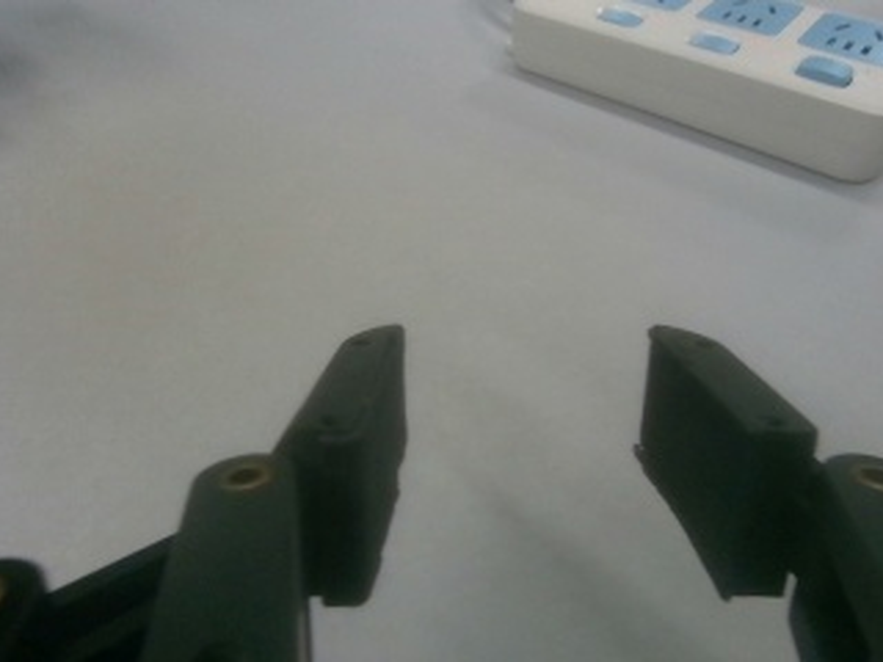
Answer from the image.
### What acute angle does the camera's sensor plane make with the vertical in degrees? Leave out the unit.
51

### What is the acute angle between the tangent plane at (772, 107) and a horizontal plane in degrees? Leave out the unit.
88

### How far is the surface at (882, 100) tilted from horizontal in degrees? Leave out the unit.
2

